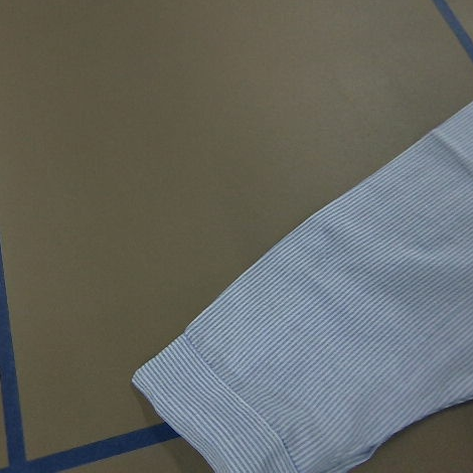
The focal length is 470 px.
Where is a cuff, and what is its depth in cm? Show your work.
Location: (184, 389)
Endpoints: (192, 444), (242, 398)
Apparent size = √((242 − 192)² + (444 − 398)²) = 68 px
True size ≈ 3.7 cm
Depth = focal length × true size ÷ apparent size = 470 × 3.7 ÷ 68 = 25.6 cm
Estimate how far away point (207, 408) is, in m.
0.264
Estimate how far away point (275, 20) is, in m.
0.396
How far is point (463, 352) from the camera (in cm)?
29.0
